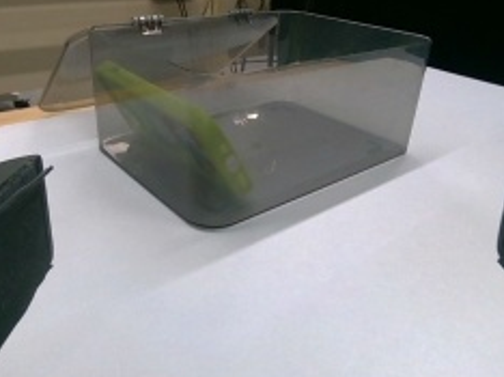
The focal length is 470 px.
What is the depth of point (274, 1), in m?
1.61
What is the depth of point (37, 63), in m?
1.45
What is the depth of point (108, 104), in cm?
34.2
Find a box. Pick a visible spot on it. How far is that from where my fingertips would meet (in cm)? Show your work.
Where the fingertips would meet: at (268, 168), depth: about 11.2 cm
Box: at (257, 104), depth: about 26.4 cm
Forward = object depth - fingertip depth = 26.4 - 11.2 = 15.2 cm
Right of the fingertips: about 0.9 cm
Down from the fingertips: about -2.7 cm
Distance = sqrt(forward^2 + right^2 + down^2) = sqrt(15.2^2 + 0.9^2 + (-2.7)^2) = 15.5 cm
